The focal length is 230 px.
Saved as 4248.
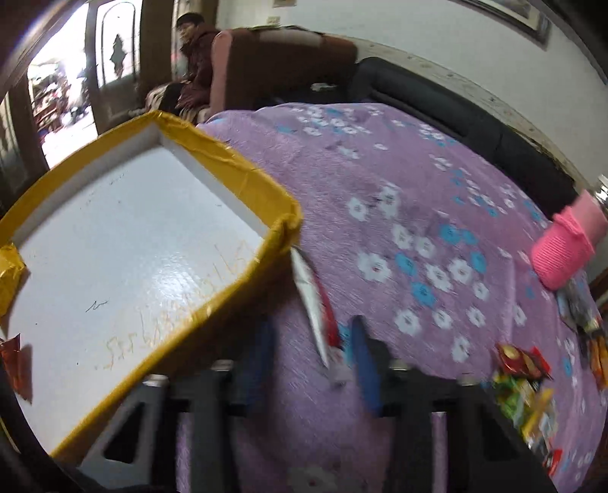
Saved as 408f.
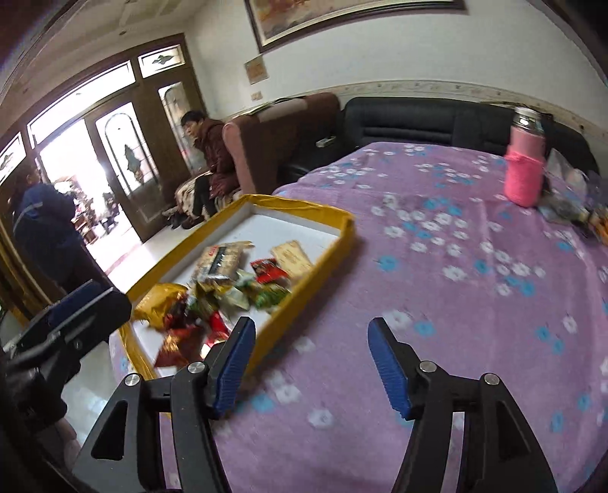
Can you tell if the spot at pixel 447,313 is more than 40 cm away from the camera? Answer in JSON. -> {"answer": false}
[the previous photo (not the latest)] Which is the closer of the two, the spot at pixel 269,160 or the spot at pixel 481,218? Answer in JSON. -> {"answer": "spot at pixel 269,160"}
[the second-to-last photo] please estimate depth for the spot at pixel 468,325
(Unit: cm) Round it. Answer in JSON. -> {"answer_cm": 15}
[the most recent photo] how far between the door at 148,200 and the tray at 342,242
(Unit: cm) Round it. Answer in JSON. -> {"answer_cm": 318}
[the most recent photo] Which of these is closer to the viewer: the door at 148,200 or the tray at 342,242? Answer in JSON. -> {"answer": "tray"}
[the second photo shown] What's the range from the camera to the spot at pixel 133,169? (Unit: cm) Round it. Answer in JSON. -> {"answer_cm": 216}
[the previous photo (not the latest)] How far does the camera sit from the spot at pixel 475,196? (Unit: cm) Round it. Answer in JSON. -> {"answer_cm": 28}
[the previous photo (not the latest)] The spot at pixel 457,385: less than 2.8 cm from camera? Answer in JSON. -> {"answer": false}
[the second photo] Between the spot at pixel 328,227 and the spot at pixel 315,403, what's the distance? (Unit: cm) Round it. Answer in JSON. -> {"answer_cm": 24}
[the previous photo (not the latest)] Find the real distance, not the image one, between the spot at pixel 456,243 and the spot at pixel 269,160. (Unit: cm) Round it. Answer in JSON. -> {"answer_cm": 19}
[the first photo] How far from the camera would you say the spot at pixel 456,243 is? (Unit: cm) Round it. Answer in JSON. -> {"answer_cm": 19}
